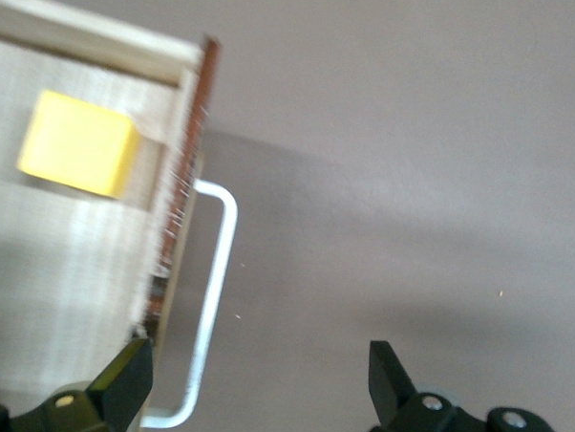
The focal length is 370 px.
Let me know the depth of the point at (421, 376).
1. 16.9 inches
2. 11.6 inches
1.
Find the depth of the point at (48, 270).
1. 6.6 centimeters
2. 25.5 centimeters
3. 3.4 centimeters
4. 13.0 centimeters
2.
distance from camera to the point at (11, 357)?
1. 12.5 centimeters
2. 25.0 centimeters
2.
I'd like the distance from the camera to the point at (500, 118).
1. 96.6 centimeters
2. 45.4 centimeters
2.
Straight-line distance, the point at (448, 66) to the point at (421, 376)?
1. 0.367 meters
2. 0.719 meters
1.
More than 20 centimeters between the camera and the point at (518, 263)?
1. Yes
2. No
1.
